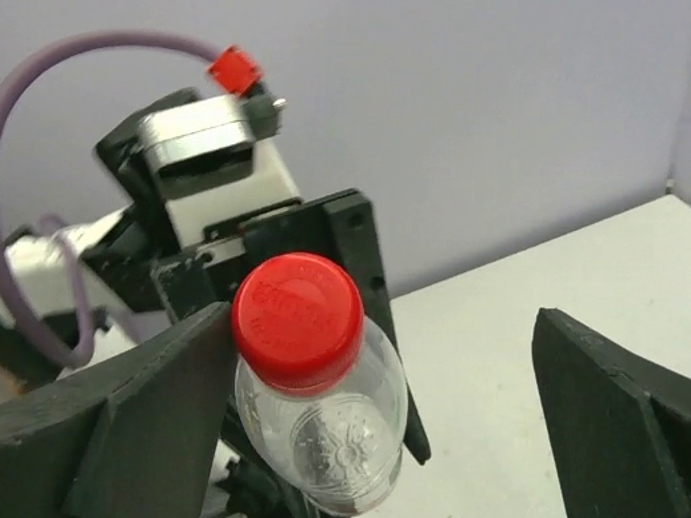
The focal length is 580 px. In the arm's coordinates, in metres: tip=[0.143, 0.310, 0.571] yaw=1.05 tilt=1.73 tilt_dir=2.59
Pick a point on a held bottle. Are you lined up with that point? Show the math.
Held bottle: pixel (324, 438)
Spot straight below the gripper: below the image
Error right in the image: about -0.037 m
Error up in the image: about 0.014 m
Image right, in the arm's axes = (cos(yaw), sin(yaw)) = (cos(1.05), sin(1.05)) = (0.498, 0.867)
Image up, in the arm's axes = (-sin(yaw), cos(yaw)) = (-0.867, 0.498)
Move = error right * image right + error up * image up = -0.037 * (0.498, 0.867) + 0.014 * (-0.867, 0.498) = (-0.031, -0.025) m
Target = tip + move = (0.143, 0.310) + (-0.031, -0.025) = (0.112, 0.285) m
Length of the move = sqrt((-0.031)^2 + (-0.025)^2) = 0.040 m
Lined up (within 0.02 m)? 0.040 >= 0.02, so no
